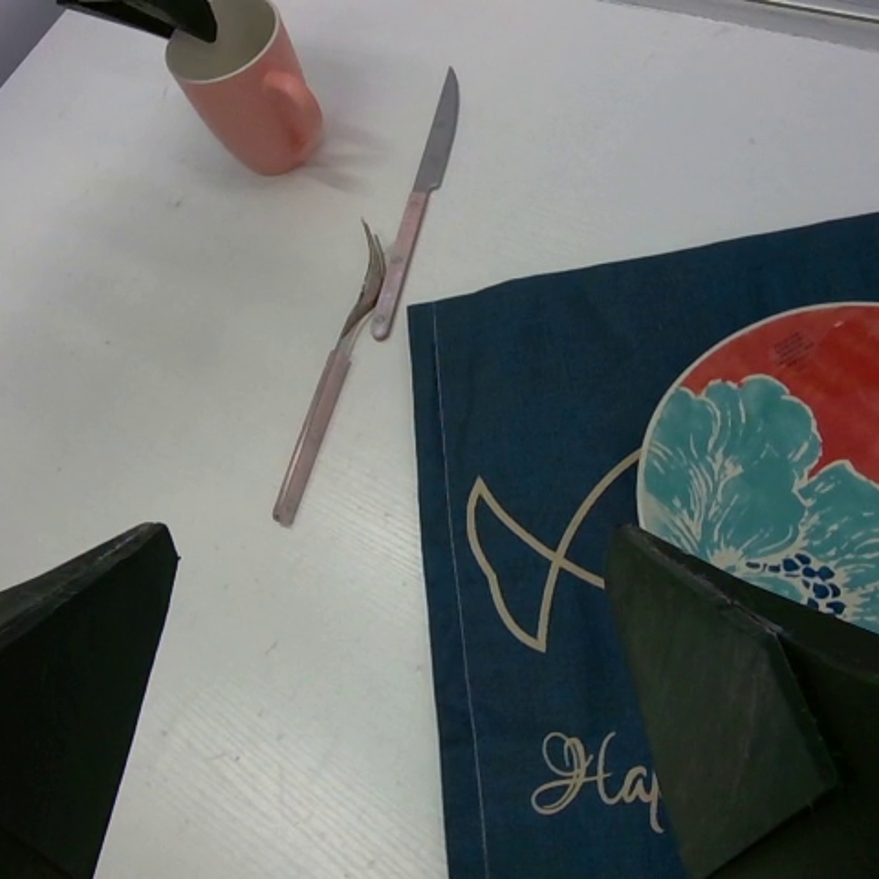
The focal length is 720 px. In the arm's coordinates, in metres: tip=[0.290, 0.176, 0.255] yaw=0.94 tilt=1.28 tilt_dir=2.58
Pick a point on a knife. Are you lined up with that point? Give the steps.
Knife: at (433, 165)
Going straight down, the gripper lands at: (510, 668)
Offset right in the picture ≈ -0.028 m
Offset up in the picture ≈ 0.344 m
Picture right, in the arm's axes = (cos(yaw), sin(yaw)) = (cos(0.94), sin(0.94)) = (0.590, 0.808)
Picture up, in the arm's axes = (-sin(yaw), cos(yaw)) = (-0.808, 0.590)
Move = offset right · picture right + offset up · picture up = -0.028 · (0.590, 0.808) + 0.344 · (-0.808, 0.590) = (-0.294, 0.180) m
New position = tip + move = (0.290, 0.176) + (-0.294, 0.180) = (-0.004, 0.356) m
Distance to move = √((-0.294)² + 0.180²) = 0.345 m
Lined up (within 0.02 m)? 0.345 ≥ 0.02, so no
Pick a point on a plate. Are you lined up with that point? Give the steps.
Plate: at (806, 466)
Going straight down, the gripper lands at: (510, 668)
Offset right in the picture ≈ 0.158 m
Offset up in the picture ≈ 0.092 m
Picture right, in the arm's axes = (cos(yaw), sin(yaw)) = (cos(0.94), sin(0.94)) = (0.590, 0.808)
Picture up, in the arm's axes = (-sin(yaw), cos(yaw)) = (-0.808, 0.590)
Move = offset right · picture right + offset up · picture up = 0.158 · (0.590, 0.808) + 0.092 · (-0.808, 0.590) = (0.019, 0.182) m
New position = tip + move = (0.290, 0.176) + (0.019, 0.182) = (0.309, 0.358) m
Distance to move = √(0.019² + 0.182²) = 0.183 m
Lined up (within 0.02 m)? 0.183 ≥ 0.02, so no
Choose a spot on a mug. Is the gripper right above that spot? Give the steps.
Mug: at (240, 81)
Going straight down, the gripper lands at: (510, 668)
Offset right in the picture ≈ -0.134 m
Offset up in the picture ≈ 0.353 m
Picture right, in the arm's axes = (cos(yaw), sin(yaw)) = (cos(0.94), sin(0.94)) = (0.590, 0.808)
Picture up, in the arm's axes = (-sin(yaw), cos(yaw)) = (-0.808, 0.590)
Move = offset right · picture right + offset up · picture up = -0.134 · (0.590, 0.808) + 0.353 · (-0.808, 0.590) = (-0.364, 0.100) m
New position = tip + move = (0.290, 0.176) + (-0.364, 0.100) = (-0.074, 0.276) m
Distance to move = √((-0.364)² + 0.100²) = 0.377 m
Lined up (within 0.02 m)? 0.377 ≥ 0.02, so no
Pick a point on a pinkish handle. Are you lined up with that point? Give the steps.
Pinkish handle: at (286, 90)
Going straight down, the gripper lands at: (510, 668)
Offset right in the picture ≈ -0.111 m
Offset up in the picture ≈ 0.361 m
Picture right, in the arm's axes = (cos(yaw), sin(yaw)) = (cos(0.94), sin(0.94)) = (0.590, 0.808)
Picture up, in the arm's axes = (-sin(yaw), cos(yaw)) = (-0.808, 0.590)
Move = offset right · picture right + offset up · picture up = -0.111 · (0.590, 0.808) + 0.361 · (-0.808, 0.590) = (-0.357, 0.123) m
New position = tip + move = (0.290, 0.176) + (-0.357, 0.123) = (-0.067, 0.299) m
Distance to move = √((-0.357)² + 0.123²) = 0.378 m
Lined up (within 0.02 m)? 0.378 ≥ 0.02, so no
